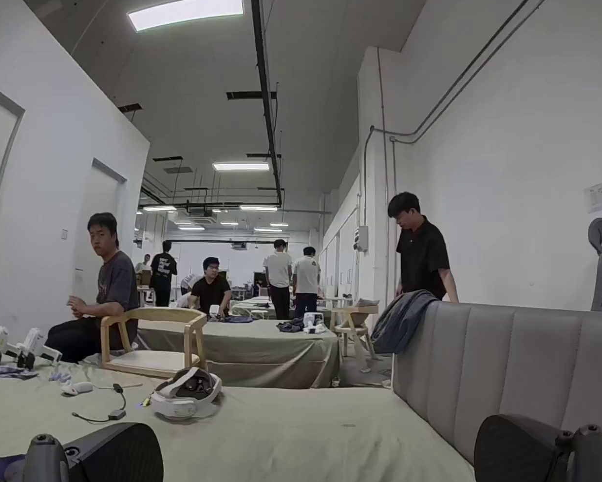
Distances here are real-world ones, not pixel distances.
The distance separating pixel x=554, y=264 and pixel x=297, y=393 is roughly one hundred eighty-eight centimetres.
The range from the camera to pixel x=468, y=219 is two hundred fifty-four centimetres.
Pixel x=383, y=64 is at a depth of four hundred thirty centimetres.
